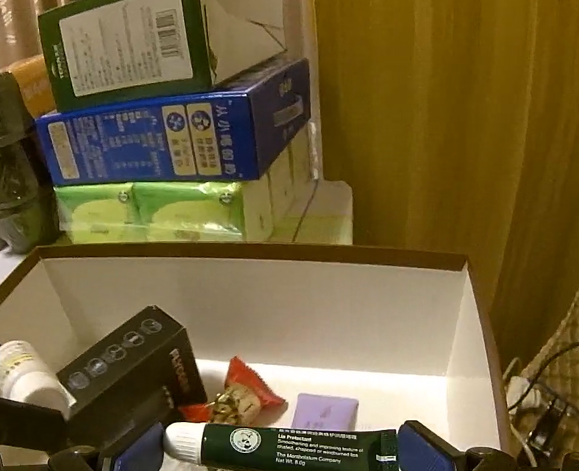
What's the camera's distance to pixel (87, 288)? Reply in plain English.
The camera's distance to pixel (87, 288) comes out to 354 mm.
What is the distance between the camera and pixel (405, 41)? Reply in plain English.
The photo places pixel (405, 41) at a depth of 559 mm.
Please estimate how far pixel (87, 288) lies from pixel (341, 154). Reply in plain English.
The real-world distance between pixel (87, 288) and pixel (341, 154) is approximately 416 mm.
How far from pixel (386, 151) is pixel (193, 381)? Reply in plain English.
In the real scene, pixel (193, 381) and pixel (386, 151) are separated by 451 mm, point to point.
